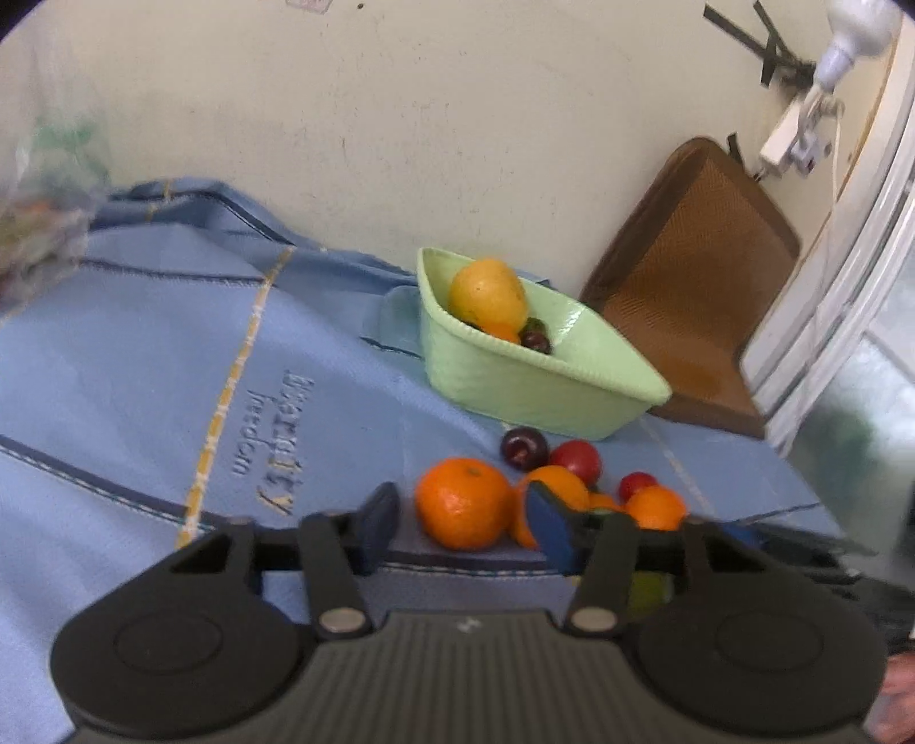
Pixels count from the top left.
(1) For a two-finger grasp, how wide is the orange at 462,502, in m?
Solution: About 0.040 m.
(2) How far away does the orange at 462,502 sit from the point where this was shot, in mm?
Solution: 153 mm from the camera.
